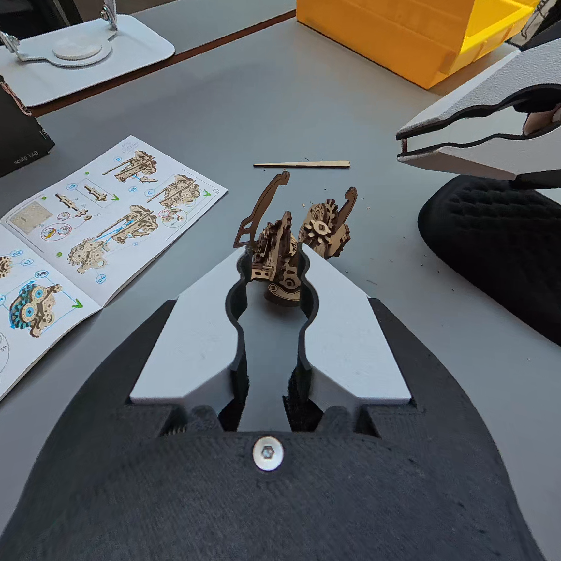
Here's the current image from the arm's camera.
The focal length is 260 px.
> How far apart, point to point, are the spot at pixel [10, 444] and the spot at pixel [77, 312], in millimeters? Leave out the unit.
85
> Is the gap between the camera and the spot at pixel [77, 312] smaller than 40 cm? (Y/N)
Y.
